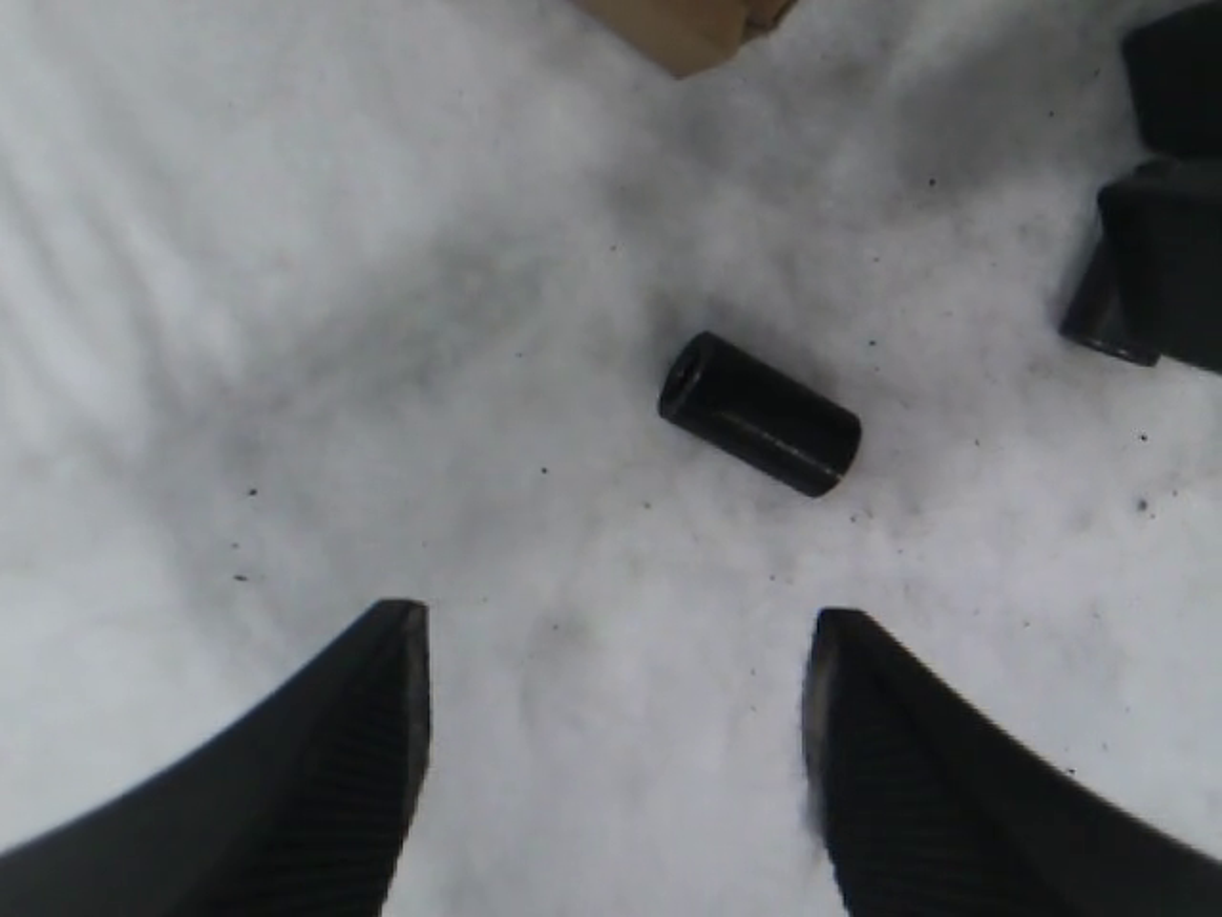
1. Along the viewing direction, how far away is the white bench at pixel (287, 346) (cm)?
about 16.3 centimeters
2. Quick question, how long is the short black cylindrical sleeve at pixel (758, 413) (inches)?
about 1.4 inches
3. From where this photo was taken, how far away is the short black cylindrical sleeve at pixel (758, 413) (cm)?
about 16.1 centimeters
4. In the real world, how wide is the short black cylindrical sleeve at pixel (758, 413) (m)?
about 0.016 meters
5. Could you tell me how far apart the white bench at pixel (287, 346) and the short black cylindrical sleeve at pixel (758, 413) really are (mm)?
about 82 millimeters
